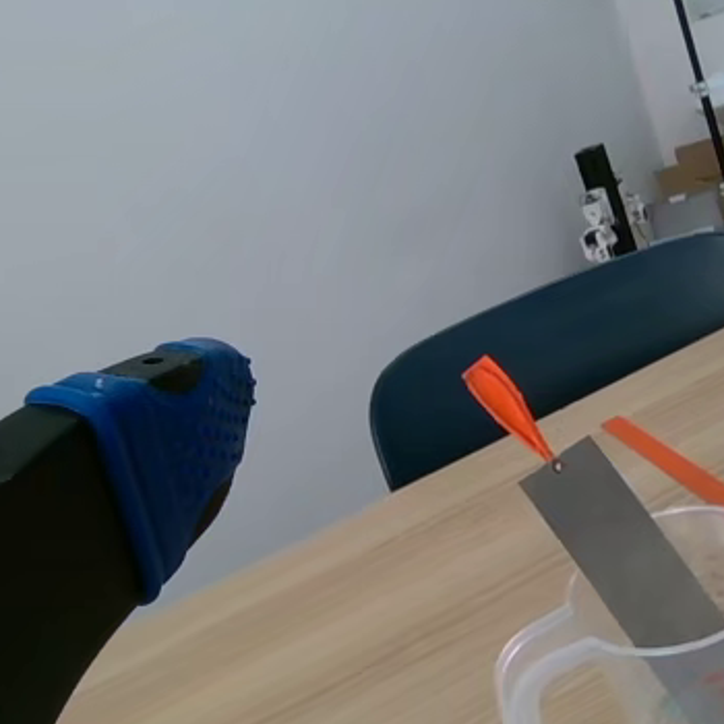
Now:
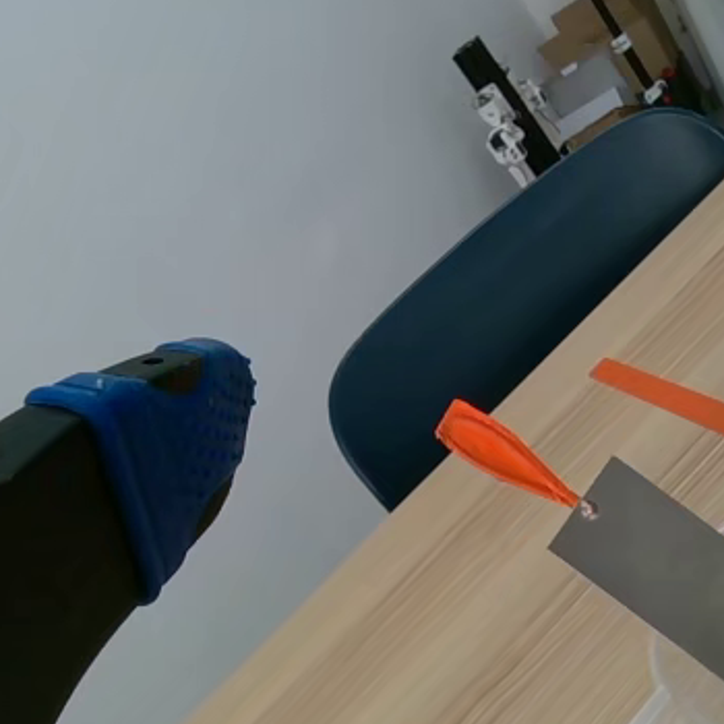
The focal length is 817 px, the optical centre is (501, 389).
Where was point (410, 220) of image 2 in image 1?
[491, 282]
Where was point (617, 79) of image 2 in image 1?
[717, 219]
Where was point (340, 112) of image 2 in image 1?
[460, 170]
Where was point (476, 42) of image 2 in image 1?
[600, 148]
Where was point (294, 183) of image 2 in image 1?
[401, 216]
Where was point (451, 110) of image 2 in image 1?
[557, 201]
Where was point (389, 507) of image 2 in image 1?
[395, 493]
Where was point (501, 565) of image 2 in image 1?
[476, 547]
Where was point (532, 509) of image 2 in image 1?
[516, 512]
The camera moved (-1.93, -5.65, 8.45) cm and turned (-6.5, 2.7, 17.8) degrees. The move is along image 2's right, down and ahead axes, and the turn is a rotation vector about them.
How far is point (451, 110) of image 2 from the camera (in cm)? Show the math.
Match in image 1: (557, 201)
Lens distortion: small
Corrected for the turn = (557, 201) rotated by (6.5, -2.7, -17.8) degrees = (443, 99)
Parallax in y = 99 - 110 = -11 px
Pixels from centre = 99 - 389 = -290 px
Depth = (focal length * move down - pixels from centre * move ahead) / parallax = (817 * (-5.65) - (-290) * 8.45) / (-11) = (-4616.05 - (-2450.5)) / (-11) = -2165.55 / (-11) = 196.9 cm
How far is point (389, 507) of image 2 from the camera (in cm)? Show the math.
Match in image 1: (395, 493)
Lens distortion: small
Corrected for the turn = (395, 493) rotated by (6.5, -2.7, -17.8) degrees = (380, 435)
Parallax in y = 435 - 507 = -72 px
Pixels from centre = 435 - 389 = 46 px
Depth = (focal length * move down - pixels from centre * move ahead) / parallax = (817 * (-5.65) - 46 * 8.45) / (-72) = (-4616.05 - 388.7) / (-72) = -5004.75 / (-72) = 69.5 cm
